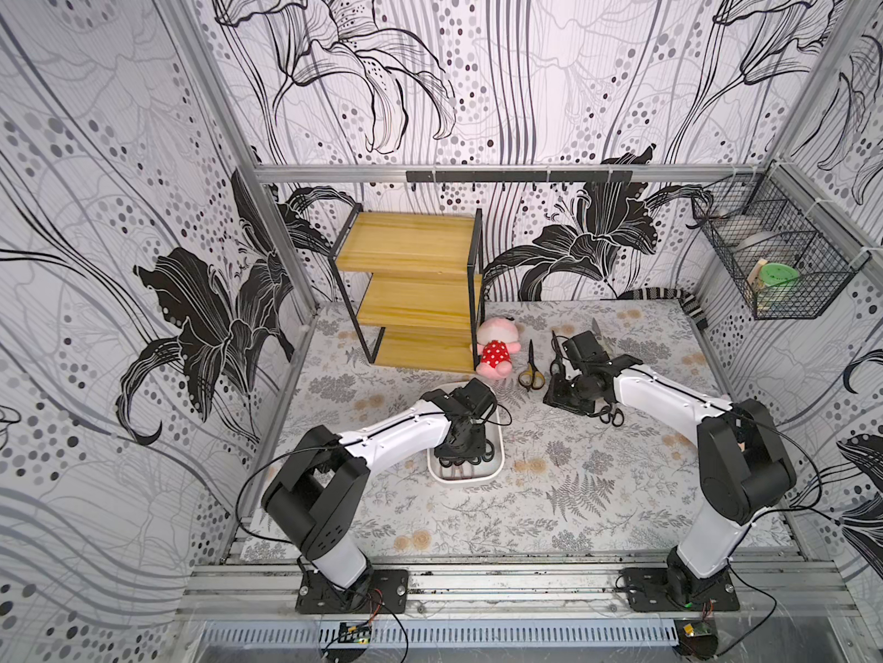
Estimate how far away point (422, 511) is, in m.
0.85
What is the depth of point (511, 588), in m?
0.77
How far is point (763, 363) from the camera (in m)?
0.99
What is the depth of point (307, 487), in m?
0.49
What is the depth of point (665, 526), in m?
0.83
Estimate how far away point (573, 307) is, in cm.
123.4
